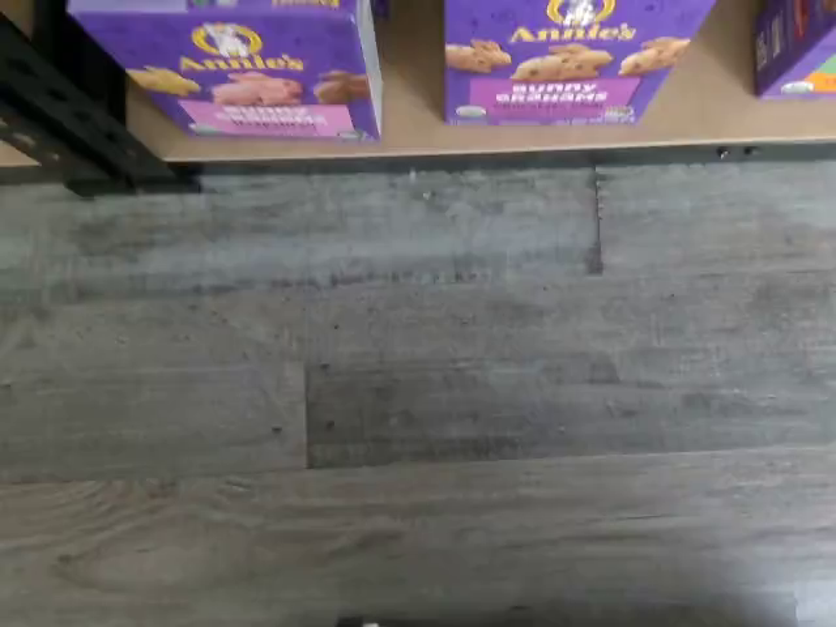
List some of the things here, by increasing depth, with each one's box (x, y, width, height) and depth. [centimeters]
1. purple snack box: [69, 0, 312, 140]; 43.9 cm
2. black metal shelf: [0, 0, 193, 195]; 45.9 cm
3. purple snack box: [445, 0, 270, 125]; 46.8 cm
4. purple snack box: [755, 0, 81, 99]; 50.5 cm

